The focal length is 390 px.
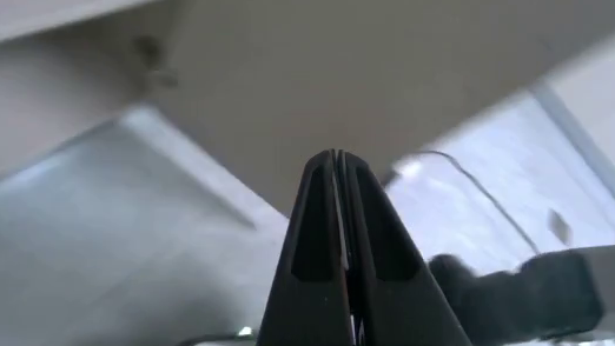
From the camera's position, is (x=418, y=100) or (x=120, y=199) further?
(x=120, y=199)

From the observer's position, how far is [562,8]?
362 millimetres

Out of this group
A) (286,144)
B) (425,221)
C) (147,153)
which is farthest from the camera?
(425,221)

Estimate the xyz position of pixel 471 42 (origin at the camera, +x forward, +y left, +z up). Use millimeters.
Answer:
(411, -174, 138)

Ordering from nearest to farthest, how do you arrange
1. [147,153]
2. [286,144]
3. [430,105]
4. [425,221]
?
[430,105], [286,144], [147,153], [425,221]

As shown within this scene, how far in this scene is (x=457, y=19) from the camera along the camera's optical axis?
1.312 ft

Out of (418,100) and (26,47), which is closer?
(418,100)

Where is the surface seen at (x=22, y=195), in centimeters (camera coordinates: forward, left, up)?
(64.5, 48.0, -3.9)

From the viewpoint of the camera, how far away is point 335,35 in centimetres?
46.2

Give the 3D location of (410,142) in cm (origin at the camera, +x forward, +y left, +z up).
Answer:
(52.9, -14.0, 4.1)

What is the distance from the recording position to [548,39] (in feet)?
1.26

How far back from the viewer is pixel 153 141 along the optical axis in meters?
0.81

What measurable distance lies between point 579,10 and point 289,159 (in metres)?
0.42

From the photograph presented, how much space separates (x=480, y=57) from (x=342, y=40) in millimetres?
155

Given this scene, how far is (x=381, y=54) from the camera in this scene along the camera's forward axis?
457 millimetres

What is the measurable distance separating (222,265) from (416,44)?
1.890 ft

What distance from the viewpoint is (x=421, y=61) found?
446 mm

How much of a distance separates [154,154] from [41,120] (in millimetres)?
232

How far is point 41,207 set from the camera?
0.65m

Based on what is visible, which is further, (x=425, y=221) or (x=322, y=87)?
(x=425, y=221)

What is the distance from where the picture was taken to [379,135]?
540mm

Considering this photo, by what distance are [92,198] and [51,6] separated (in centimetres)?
40.5

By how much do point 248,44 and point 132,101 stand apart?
11.53 inches
